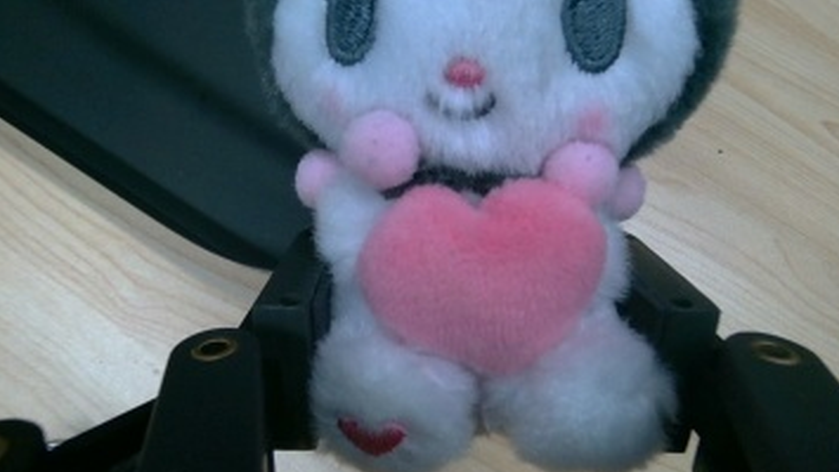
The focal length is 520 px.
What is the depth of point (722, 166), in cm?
22.9
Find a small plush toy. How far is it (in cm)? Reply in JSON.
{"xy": [485, 79], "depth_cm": 7.0}
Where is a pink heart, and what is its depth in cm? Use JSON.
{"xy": [480, 272], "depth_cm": 6.8}
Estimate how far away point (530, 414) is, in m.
0.068
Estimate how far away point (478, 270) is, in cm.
6.8
